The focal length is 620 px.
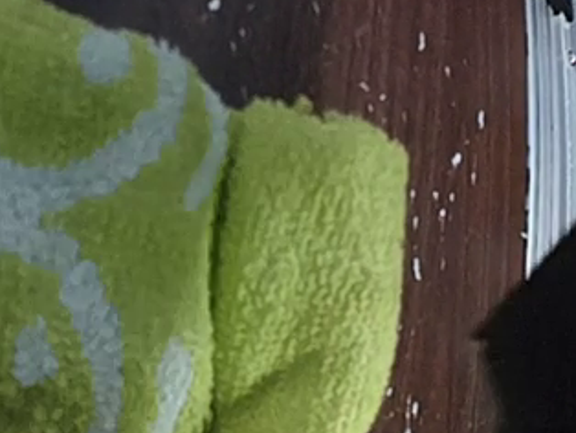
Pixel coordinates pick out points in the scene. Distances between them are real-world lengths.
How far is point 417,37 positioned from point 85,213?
0.454ft

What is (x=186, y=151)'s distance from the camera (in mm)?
77

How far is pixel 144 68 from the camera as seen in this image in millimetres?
71

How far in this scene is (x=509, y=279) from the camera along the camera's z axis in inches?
9.56

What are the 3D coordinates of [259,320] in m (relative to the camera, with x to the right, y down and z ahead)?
(-0.004, 0.014, 0.084)

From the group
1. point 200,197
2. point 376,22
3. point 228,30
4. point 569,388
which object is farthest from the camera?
point 376,22

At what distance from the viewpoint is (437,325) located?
0.593 feet

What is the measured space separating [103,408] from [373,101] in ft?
0.356

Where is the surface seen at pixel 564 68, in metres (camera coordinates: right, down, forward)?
(0.169, -0.088, 0.344)

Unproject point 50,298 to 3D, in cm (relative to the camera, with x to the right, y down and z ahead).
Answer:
(-2.5, 0.9, 6.3)

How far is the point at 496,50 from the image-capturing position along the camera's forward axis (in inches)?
9.59

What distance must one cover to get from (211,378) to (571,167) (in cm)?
31.7

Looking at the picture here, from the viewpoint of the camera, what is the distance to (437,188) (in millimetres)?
184

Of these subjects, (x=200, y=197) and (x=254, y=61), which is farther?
(x=254, y=61)

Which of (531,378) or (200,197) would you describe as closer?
(531,378)

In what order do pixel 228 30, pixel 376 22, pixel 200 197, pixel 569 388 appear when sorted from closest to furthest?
pixel 569 388, pixel 200 197, pixel 228 30, pixel 376 22

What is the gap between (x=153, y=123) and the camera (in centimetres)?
7.3

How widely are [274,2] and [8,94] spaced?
7.5 cm

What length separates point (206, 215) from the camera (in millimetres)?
81

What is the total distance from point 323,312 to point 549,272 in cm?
3.4

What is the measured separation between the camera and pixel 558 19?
0.353 metres

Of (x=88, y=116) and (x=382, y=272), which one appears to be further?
(x=382, y=272)
